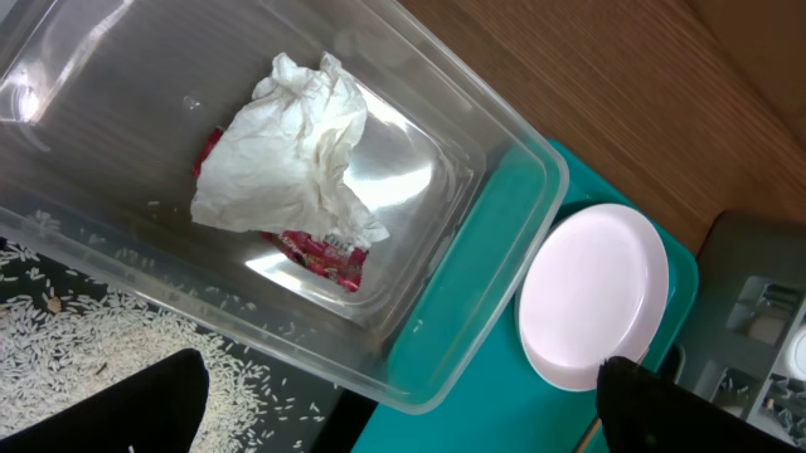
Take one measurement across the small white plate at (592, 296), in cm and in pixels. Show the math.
True span ~ 18.8 cm
Edges: (551, 382), (637, 211)
Apparent span = sqrt((637 - 551)**2 + (382 - 211)**2) = 191 px
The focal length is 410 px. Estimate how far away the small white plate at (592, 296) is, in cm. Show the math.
Distance from the camera = focal length * true span / apparent span = 410 * 18.8 / 191 = 40.4 cm
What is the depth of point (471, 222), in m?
0.344
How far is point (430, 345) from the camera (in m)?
0.355
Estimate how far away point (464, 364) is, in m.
0.252
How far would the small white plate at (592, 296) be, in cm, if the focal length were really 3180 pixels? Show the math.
Distance from the camera = focal length * true span / apparent span = 3180 * 18.8 / 191 = 313.0 cm
